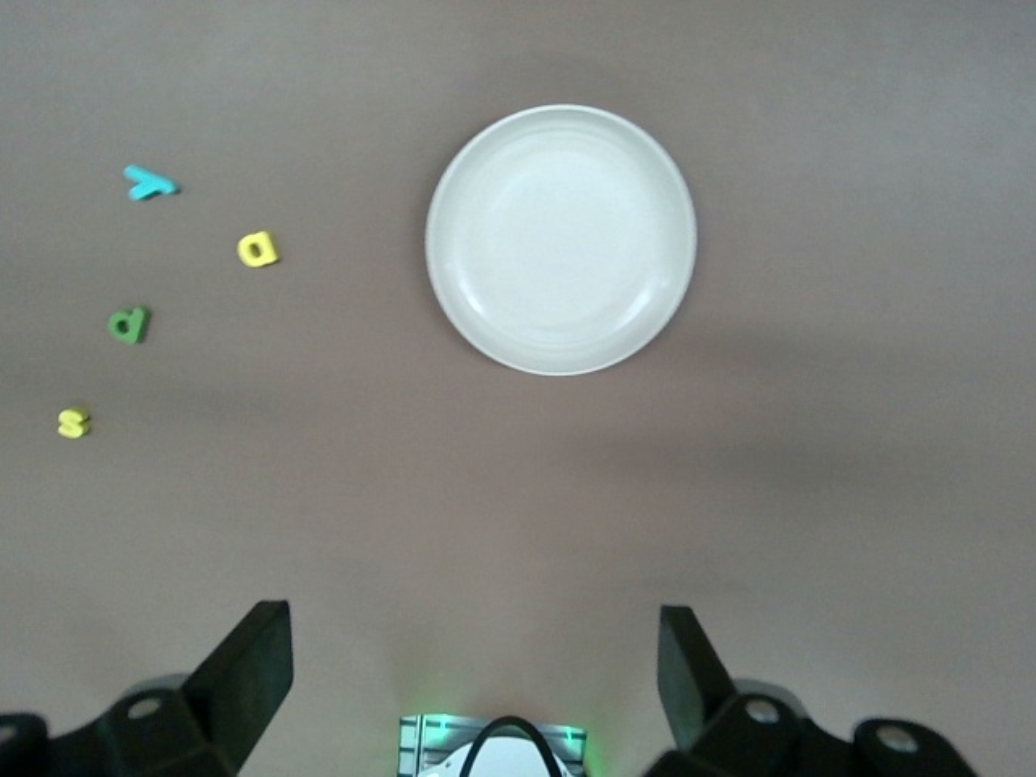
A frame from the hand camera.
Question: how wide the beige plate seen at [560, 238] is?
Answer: 0.200 meters or so.

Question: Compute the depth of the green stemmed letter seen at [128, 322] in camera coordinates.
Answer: About 0.506 meters from the camera.

